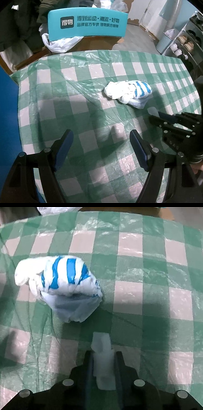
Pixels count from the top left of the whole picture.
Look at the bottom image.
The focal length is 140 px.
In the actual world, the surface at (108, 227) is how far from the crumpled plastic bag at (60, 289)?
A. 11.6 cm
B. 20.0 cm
A.

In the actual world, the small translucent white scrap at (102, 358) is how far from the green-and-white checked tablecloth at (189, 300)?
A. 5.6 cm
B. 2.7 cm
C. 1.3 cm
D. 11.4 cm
D.

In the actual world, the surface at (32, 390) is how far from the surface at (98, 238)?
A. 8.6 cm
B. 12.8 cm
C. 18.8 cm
C.

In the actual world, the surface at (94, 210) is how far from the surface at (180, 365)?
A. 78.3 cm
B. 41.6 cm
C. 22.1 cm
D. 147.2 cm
B.

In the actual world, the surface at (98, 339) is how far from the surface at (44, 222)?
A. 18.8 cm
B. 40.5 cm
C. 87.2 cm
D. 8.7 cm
A.

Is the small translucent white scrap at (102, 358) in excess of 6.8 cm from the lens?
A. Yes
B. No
A.

